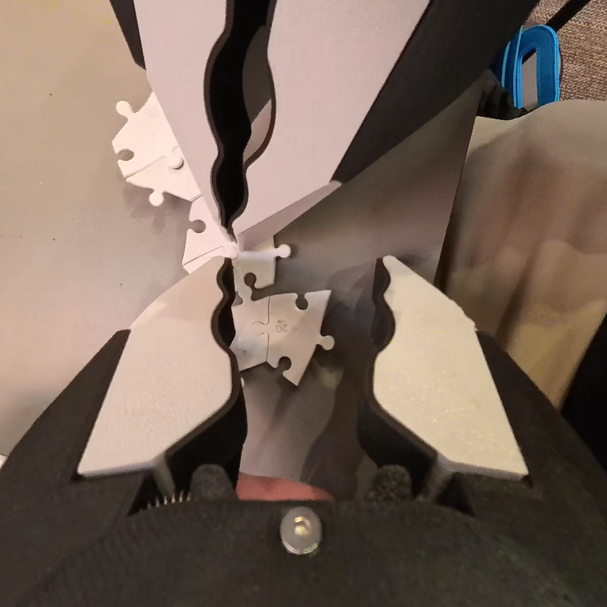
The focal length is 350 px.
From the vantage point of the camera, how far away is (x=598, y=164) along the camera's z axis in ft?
0.474

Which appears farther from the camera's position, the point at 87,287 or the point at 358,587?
the point at 87,287

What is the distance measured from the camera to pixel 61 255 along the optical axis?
0.149 m

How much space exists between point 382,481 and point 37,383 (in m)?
0.155

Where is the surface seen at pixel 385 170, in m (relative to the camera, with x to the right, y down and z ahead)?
(0.035, -0.057, 0.143)

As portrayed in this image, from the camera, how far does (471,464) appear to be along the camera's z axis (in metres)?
0.062

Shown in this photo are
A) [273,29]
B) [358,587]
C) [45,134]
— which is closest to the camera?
[358,587]

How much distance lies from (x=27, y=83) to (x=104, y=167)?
0.167 ft

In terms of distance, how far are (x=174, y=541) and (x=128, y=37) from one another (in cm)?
10.5

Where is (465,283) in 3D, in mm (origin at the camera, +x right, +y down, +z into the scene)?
(76, -10, 163)

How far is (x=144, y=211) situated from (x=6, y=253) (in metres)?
0.063

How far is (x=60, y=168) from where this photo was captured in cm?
14.8

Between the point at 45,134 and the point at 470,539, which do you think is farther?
the point at 45,134

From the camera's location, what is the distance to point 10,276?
0.149 metres

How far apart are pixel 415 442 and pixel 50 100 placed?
0.192m

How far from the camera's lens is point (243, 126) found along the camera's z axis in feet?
0.326

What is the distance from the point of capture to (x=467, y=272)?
0.162 metres

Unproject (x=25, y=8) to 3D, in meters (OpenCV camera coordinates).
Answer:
(-0.121, -0.130, 0.146)

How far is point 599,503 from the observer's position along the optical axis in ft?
0.186

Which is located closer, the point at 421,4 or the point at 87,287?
the point at 421,4

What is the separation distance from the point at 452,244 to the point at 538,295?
4.2 cm

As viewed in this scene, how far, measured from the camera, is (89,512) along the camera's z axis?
56 millimetres

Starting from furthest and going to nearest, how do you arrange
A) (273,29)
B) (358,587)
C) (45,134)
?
(45,134), (273,29), (358,587)
